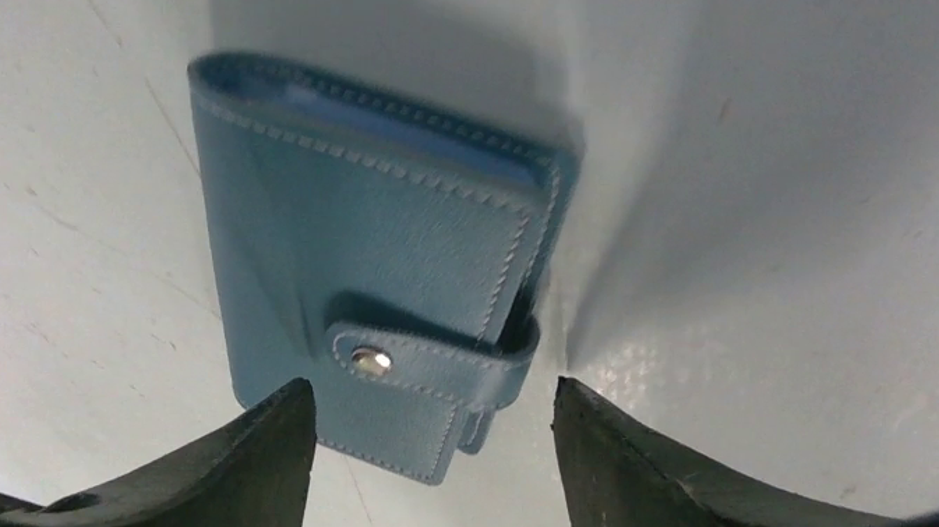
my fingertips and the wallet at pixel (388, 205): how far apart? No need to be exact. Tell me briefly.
About 0.05m straight-line.
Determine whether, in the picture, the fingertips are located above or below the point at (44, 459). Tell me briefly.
In the picture, the fingertips are above the point at (44, 459).
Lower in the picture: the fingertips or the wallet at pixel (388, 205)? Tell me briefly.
In the picture, the fingertips appear lower than the wallet at pixel (388, 205).
